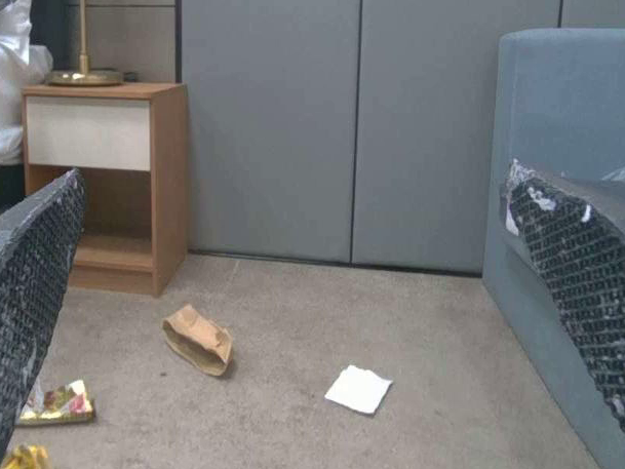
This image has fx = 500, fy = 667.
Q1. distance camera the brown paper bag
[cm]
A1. 111.8 cm

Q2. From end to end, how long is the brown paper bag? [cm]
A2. 17.1 cm

